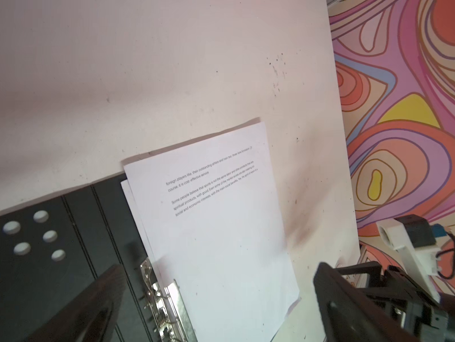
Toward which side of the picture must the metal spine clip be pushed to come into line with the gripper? right
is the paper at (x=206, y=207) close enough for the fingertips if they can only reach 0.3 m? Yep
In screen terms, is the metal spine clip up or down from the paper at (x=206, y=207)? down
